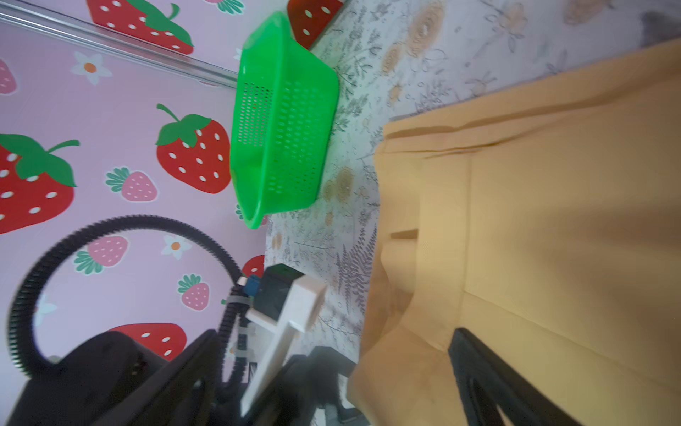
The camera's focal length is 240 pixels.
1. From the wrist camera view, how far is the tan cloth @ (528, 246) from the fingertips?
1) 23 cm
2) 3 cm
3) 6 cm
4) 11 cm
4)
